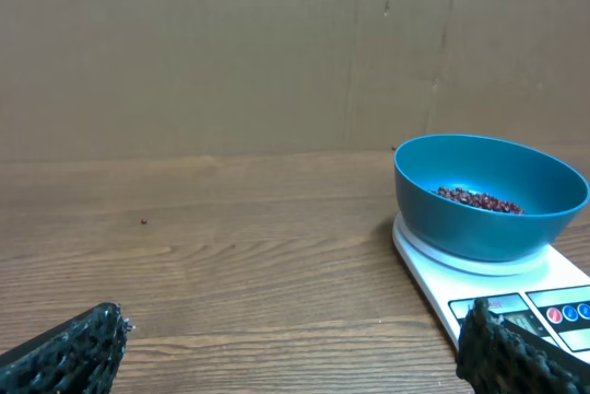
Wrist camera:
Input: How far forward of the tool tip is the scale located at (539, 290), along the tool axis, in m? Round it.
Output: 0.17
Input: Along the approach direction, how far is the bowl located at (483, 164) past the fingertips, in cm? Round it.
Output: 31
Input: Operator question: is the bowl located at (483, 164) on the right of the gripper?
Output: yes
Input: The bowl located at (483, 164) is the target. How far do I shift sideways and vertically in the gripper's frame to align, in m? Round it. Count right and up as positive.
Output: (0.21, -0.07)
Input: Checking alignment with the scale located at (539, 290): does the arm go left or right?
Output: right
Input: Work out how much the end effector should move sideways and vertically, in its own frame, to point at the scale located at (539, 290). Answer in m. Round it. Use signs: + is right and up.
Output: (0.21, -0.14)
